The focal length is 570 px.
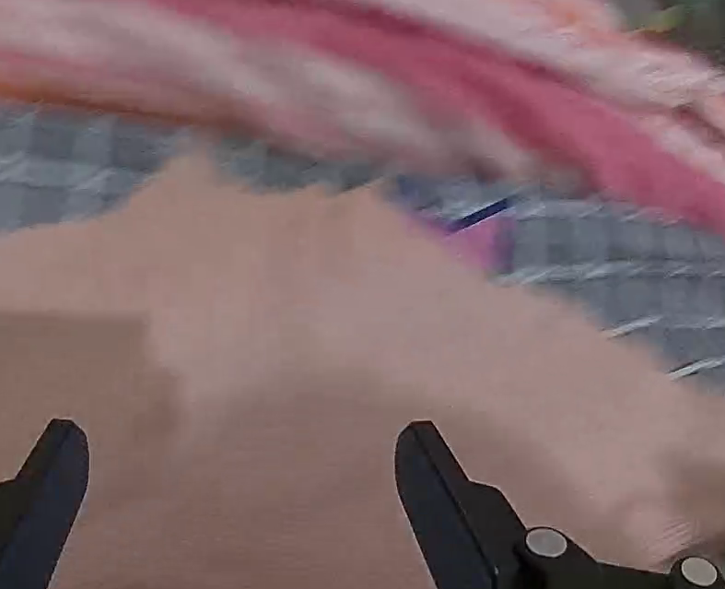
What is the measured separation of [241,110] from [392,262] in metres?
0.12

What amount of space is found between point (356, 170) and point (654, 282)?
218 mm

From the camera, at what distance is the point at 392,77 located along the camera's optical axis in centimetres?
31.0

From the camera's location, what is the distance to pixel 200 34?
0.28m

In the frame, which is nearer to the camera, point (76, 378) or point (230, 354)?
point (76, 378)

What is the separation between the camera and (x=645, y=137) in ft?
1.18

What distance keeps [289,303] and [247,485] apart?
9.6cm

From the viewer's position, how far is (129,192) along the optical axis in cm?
25.9

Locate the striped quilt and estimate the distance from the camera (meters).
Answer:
(159,12), 0.266 meters

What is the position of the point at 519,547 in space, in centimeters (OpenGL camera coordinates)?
(2.6, -3.9, -8.0)

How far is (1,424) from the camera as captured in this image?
0.527ft

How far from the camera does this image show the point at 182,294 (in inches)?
9.32

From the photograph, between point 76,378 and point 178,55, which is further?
point 178,55

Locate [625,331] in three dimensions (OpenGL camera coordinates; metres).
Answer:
(0.169, -0.023, -0.333)

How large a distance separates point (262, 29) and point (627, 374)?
0.28 metres

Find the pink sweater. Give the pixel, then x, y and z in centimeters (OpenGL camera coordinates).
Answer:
[297,382], at (-2.6, -3.5, -22.6)

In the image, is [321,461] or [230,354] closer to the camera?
[321,461]

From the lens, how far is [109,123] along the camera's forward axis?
26.7cm

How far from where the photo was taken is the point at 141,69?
0.905 feet
